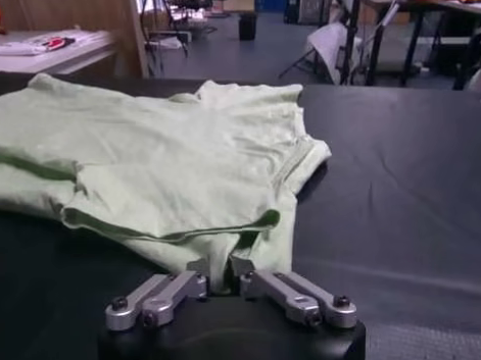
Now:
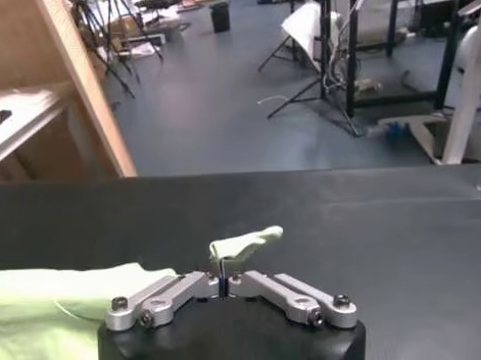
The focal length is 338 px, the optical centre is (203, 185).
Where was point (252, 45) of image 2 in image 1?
[275, 55]
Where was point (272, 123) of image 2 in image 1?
hidden
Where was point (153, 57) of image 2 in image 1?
[179, 51]
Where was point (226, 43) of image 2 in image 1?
[250, 49]
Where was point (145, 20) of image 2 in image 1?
[174, 18]
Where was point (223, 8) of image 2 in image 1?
[251, 19]
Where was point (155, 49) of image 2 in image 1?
[182, 44]
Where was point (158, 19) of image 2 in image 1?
[187, 19]
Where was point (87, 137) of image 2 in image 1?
hidden
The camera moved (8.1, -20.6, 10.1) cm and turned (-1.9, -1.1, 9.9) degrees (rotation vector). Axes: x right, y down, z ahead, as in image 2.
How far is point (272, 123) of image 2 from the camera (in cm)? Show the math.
Match in image 1: hidden, so can't triangulate
Depth by eye ≈ 222.6 cm
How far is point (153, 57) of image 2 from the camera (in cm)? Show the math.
Match in image 1: (179, 51)
Lens distortion: small
Without the rotation = (179, 51) rotated by (1.9, 1.1, -9.9) degrees = (161, 44)
Disparity in y = 44 - 57 = -13 px
Pixels from centre = 44 - 185 = -141 px
Depth = (focal length · move down - pixels from centre · move ahead) / disparity = (338 · (-20.6) - (-141) · 10.1) / (-13) = (-6962.8 - (-1424.1)) / (-13) = -5538.7 / (-13) = 426.1 cm
